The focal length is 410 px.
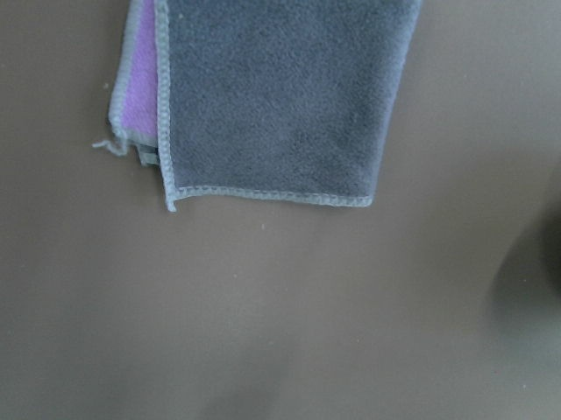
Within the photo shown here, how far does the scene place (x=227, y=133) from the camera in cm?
19.2

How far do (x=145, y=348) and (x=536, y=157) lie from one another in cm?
24.4

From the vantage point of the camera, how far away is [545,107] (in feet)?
0.71

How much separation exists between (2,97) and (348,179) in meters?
0.17

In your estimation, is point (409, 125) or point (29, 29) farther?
point (409, 125)

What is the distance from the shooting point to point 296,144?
0.20 m

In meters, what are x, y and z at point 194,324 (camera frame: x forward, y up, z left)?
(0.228, -0.065, 0.049)

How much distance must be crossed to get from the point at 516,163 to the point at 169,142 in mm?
187

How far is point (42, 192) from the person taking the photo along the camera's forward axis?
19.7 cm

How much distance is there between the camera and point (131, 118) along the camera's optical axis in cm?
18.6

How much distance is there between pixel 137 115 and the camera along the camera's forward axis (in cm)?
18.6

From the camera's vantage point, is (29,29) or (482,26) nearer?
(29,29)

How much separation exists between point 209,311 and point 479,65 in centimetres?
19.4

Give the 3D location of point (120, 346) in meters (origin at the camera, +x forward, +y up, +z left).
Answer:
(0.226, -0.077, 0.090)

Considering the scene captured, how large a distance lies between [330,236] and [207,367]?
0.10 m

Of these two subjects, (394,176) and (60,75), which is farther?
(394,176)

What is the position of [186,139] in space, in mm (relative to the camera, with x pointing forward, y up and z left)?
(191, 33, 45)

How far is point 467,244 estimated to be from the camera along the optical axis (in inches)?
9.29

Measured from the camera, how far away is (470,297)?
0.25m

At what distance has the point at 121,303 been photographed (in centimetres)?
21.9

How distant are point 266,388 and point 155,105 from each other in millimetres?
176

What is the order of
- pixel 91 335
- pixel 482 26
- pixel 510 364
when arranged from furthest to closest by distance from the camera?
pixel 510 364, pixel 91 335, pixel 482 26

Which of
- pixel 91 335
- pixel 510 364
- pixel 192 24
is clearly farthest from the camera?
pixel 510 364
